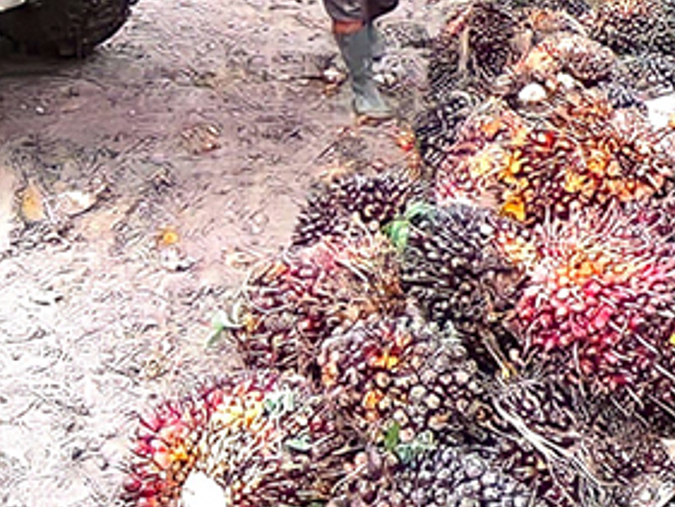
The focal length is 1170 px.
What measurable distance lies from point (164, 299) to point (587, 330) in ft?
5.52

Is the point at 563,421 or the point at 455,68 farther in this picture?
the point at 455,68

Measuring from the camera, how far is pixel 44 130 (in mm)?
4745

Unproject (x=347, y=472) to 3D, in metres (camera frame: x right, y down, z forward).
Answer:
(0.02, 0.44, 2.41)

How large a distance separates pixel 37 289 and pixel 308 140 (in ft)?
4.60

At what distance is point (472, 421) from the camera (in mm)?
2422

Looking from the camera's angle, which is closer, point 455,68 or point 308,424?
point 308,424

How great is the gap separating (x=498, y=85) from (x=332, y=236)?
4.00 feet

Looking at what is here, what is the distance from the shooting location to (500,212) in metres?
3.01

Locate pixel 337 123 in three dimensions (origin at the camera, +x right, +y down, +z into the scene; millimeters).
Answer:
(1, -552, 4928)

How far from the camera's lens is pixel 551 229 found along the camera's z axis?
2.72 metres

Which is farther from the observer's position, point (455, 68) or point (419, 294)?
point (455, 68)

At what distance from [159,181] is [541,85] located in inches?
59.3

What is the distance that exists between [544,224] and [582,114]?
51cm

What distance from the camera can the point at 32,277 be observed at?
3863 millimetres

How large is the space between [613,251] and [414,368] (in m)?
0.50

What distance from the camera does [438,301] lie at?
2625 mm

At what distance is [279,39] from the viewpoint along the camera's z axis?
602 centimetres

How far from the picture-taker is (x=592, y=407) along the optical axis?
2.40 metres

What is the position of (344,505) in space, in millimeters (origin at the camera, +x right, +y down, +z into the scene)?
(16, 492, 2361)

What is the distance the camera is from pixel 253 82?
17.7 ft
